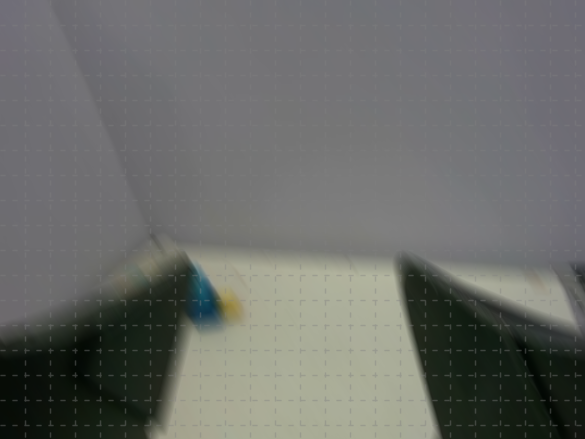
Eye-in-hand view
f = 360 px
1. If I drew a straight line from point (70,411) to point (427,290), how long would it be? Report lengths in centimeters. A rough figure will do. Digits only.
10
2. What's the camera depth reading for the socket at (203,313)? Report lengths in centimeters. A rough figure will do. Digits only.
79
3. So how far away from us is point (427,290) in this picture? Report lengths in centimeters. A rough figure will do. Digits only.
12
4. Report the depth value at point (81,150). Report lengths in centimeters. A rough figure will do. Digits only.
94
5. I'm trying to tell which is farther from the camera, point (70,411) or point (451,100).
point (451,100)
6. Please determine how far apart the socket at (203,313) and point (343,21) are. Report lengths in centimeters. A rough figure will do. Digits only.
65
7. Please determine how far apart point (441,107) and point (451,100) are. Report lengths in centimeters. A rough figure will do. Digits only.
2
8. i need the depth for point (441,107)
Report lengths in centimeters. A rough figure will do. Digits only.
67
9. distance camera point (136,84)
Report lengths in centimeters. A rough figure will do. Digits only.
88
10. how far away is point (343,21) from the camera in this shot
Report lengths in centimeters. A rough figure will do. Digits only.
65
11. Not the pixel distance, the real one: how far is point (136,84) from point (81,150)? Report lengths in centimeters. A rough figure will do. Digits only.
24
